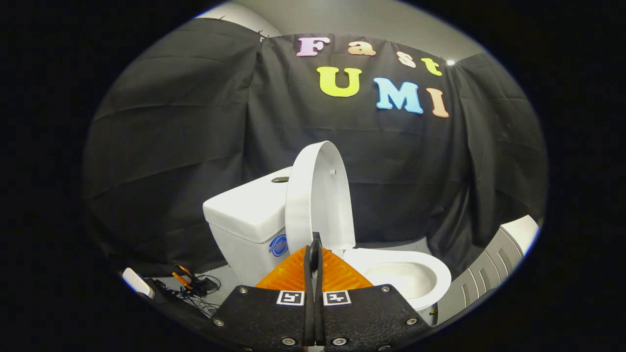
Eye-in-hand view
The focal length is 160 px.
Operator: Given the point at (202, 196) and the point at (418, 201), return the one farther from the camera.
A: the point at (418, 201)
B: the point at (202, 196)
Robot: A
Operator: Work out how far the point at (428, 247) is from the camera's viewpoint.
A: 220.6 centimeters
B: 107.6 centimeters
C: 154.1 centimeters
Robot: B
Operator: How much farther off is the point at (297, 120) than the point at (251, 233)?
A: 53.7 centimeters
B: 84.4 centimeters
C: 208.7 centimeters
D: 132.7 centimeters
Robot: B
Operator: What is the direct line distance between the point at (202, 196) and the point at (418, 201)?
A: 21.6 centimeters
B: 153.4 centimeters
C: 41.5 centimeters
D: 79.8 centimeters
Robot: B
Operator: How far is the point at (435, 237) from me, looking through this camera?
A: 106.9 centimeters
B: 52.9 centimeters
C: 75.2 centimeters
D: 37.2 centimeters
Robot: A
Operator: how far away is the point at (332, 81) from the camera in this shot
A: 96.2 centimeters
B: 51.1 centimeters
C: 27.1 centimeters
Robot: A
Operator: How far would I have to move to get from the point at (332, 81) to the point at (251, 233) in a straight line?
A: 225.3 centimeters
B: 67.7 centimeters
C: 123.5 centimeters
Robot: C
